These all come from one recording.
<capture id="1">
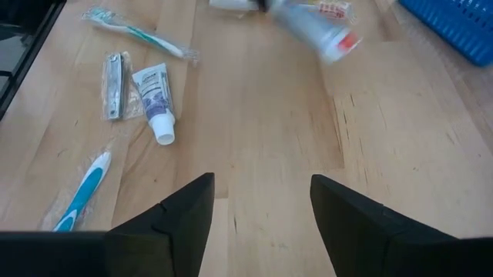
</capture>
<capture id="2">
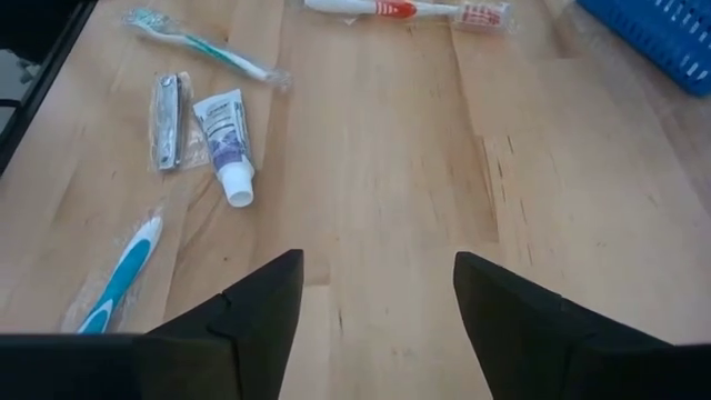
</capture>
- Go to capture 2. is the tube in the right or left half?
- left
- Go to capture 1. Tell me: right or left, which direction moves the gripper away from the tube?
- right
